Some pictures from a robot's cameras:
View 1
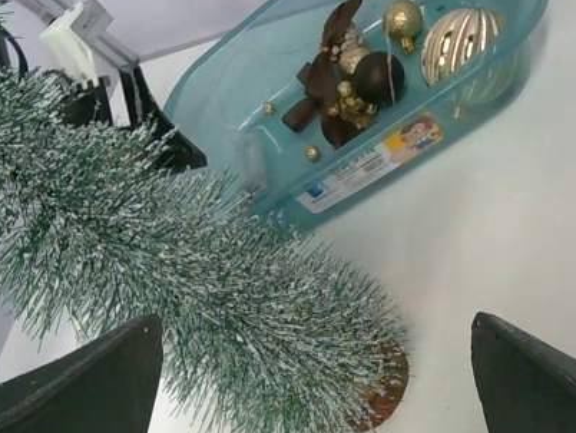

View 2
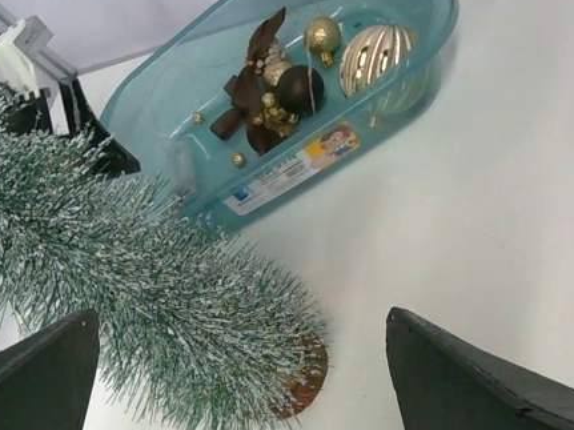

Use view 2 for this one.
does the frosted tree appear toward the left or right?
left
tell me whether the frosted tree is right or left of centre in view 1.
left
